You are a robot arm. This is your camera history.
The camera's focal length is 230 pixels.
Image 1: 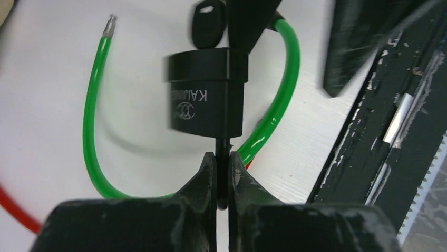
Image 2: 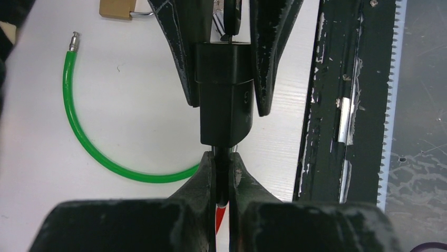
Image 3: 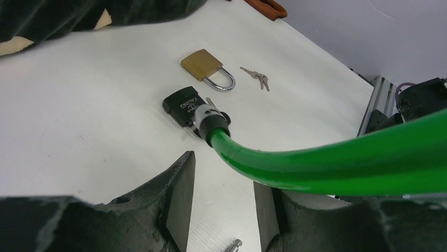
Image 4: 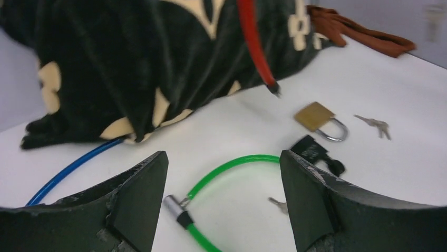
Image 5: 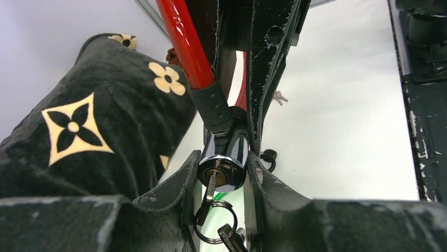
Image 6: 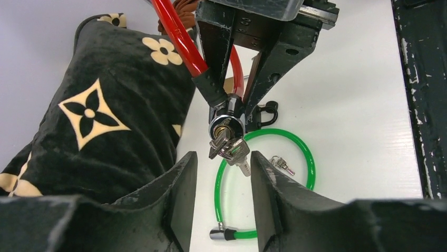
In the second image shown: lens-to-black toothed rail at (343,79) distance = 35 centimeters
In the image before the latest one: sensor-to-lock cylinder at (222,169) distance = 11 centimeters
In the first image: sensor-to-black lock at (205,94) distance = 13 centimeters
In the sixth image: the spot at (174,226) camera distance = 8 centimeters
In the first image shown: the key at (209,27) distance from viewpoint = 13 centimeters
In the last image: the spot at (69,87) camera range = 51 centimeters
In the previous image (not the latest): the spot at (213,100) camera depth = 11 centimeters
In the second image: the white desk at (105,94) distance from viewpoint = 37 centimeters
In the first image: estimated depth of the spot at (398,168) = 29 centimeters
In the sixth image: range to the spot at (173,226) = 8 centimeters
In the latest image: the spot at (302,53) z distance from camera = 13 centimeters
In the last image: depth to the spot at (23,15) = 57 centimeters
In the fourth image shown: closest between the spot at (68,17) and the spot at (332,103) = The spot at (68,17)
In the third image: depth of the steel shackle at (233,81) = 43 centimeters
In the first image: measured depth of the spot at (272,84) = 31 centimeters
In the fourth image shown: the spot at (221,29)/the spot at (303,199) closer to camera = The spot at (303,199)
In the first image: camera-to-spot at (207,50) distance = 12 centimeters
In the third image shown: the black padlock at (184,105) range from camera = 34 centimeters
